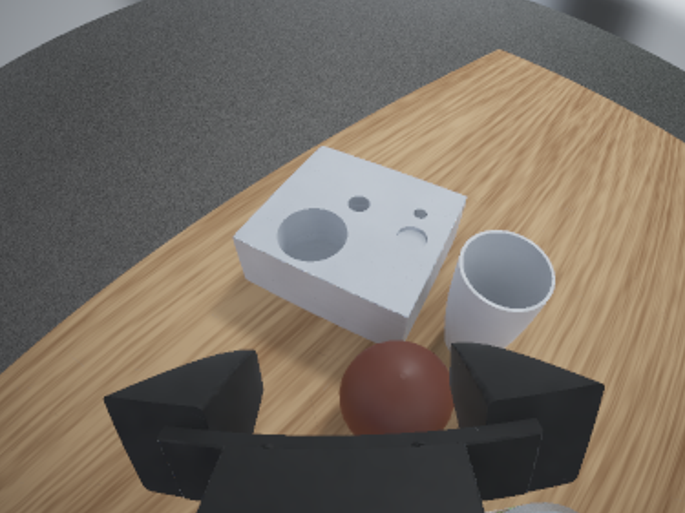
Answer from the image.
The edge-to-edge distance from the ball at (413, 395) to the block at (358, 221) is 1.2 centimetres.
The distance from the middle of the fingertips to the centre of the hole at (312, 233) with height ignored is 15.3 centimetres.
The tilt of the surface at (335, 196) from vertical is 90°.
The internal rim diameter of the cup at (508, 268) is 6.0 centimetres.
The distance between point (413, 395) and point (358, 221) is 14.8 centimetres.
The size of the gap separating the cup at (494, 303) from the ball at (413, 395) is 2.4 centimetres.
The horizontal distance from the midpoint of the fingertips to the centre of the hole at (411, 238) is 15.3 centimetres.
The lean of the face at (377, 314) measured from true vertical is 1°.
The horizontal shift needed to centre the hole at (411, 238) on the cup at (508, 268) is 7.8 centimetres.
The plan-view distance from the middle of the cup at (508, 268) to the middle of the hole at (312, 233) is 14.1 centimetres.
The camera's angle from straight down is 38°.
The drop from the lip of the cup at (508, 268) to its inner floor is 8.8 centimetres.
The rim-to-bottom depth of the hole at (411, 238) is 0.4 centimetres.
